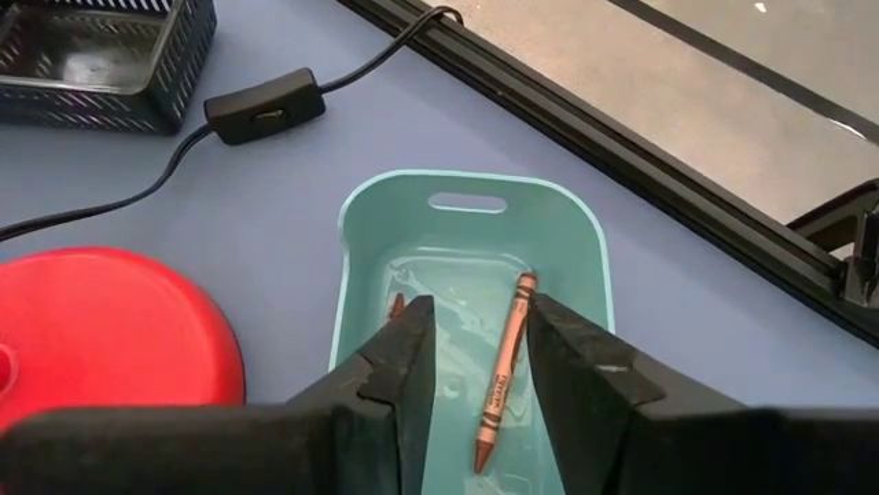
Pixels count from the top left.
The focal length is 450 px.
### Does the gripper overshoot the teal plastic tray @ (434, 242) with its fingertips when it advances 5.3 cm in its pointing direction? True or false?
false

### Is the teal plastic tray @ (434, 242) located right of the jaws in this frame? True or false?
false

### Tell me the move, in the camera's own directions (left/right, up/down, forward/back), that brings the teal plastic tray @ (434, 242) to where the orange-brown crayon @ (526, 281) is. Answer in centimetres. No need to be exact.
right by 5 cm, down by 2 cm, back by 0 cm

